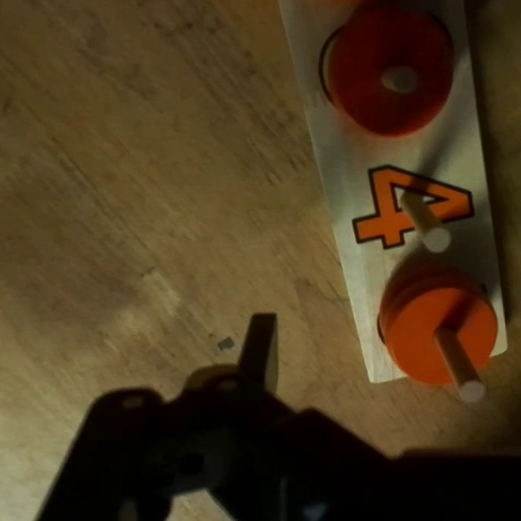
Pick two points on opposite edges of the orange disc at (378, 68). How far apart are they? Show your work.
Actual span ≈ 3.6 cm
Endpoints: (328, 58), (451, 83)
Span in pixels = sqrt((451 - 328)^2 + (83 - 58)^2) = 126 px
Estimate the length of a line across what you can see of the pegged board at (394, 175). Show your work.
Actual span ≈ 5.2 cm
Endpoints: (325, 192), (482, 155)
Span in pixels = sqrt((482 - 325)^2 + (192 - 155)^2) = 161 px
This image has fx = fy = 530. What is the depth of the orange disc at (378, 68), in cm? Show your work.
Depth = focal length * actual span / span in pixels = 530 * 3.6 / 126 = 15.1 cm
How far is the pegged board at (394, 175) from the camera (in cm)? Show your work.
Depth = focal length * actual span / span in pixels = 530 * 5.2 / 161 = 17.1 cm
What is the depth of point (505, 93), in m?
0.175
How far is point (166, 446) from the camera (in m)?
0.109
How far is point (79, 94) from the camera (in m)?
0.169
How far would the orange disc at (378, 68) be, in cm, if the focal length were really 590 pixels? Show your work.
Depth = focal length * actual span / span in pixels = 590 * 3.6 / 126 = 16.9 cm
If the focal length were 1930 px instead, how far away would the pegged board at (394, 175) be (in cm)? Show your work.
Depth = focal length * actual span / span in pixels = 1930 * 5.2 / 161 = 62.3 cm
